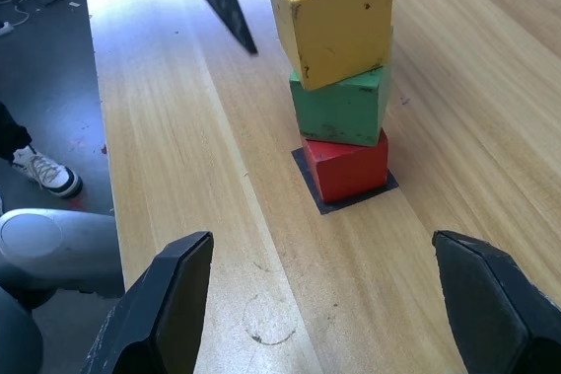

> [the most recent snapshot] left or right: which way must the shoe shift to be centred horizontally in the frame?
right
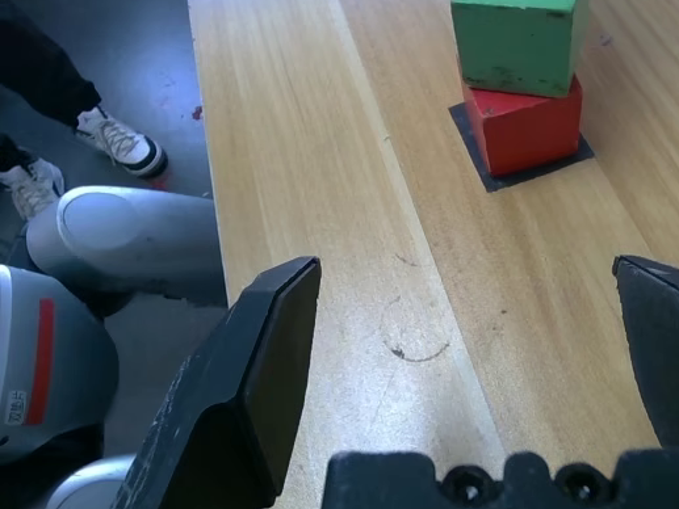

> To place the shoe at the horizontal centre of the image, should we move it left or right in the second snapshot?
right
